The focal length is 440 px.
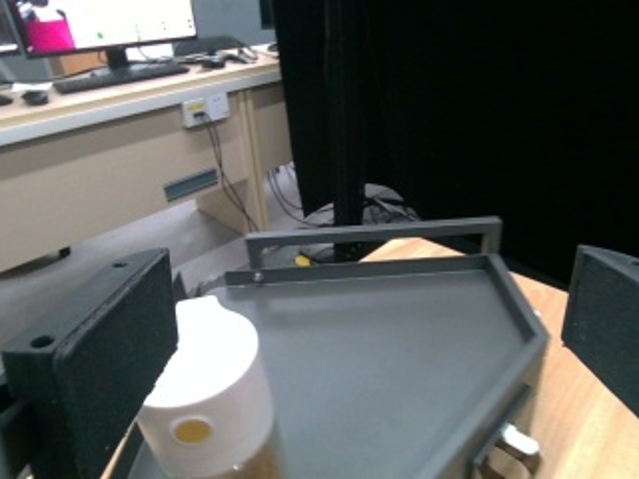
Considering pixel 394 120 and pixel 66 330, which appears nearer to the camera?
pixel 66 330

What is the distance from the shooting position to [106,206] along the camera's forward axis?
136.8 centimetres

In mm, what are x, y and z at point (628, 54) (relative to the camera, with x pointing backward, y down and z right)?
(-824, -355, 593)

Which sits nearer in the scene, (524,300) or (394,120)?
(524,300)

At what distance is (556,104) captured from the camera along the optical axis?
95.5 centimetres

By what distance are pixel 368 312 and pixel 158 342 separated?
0.298 meters

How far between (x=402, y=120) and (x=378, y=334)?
42.82 inches

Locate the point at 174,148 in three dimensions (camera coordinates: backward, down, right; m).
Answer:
(-1.427, -0.298, -0.476)

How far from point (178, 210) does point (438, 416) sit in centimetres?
227.0

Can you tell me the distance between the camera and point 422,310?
14.56 inches

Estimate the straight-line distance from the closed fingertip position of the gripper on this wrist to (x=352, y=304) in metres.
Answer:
0.277

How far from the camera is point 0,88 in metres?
1.372

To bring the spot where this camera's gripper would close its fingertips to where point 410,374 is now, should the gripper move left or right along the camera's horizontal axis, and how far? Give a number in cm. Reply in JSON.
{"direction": "right", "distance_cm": 5.6}

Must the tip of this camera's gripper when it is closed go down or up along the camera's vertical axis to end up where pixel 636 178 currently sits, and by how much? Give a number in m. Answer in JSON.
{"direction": "up", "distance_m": 0.132}

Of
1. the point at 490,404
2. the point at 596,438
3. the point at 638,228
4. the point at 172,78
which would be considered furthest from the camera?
the point at 172,78

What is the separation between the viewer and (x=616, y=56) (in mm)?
841

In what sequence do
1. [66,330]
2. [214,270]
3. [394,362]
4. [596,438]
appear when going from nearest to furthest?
[66,330], [394,362], [596,438], [214,270]

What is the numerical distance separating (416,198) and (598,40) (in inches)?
24.92

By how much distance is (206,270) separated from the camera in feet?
6.121

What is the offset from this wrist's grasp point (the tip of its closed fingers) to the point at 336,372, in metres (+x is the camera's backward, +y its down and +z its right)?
(-0.209, 0.091, 0.002)

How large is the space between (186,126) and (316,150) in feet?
1.452

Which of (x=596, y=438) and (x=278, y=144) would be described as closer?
(x=596, y=438)

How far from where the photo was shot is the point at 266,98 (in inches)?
60.72

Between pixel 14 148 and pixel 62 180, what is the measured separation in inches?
5.64

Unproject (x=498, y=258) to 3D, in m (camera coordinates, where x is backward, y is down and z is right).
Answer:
(-0.399, 0.018, 0.165)

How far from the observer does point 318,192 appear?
63.94 inches

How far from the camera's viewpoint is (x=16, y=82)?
1.423m
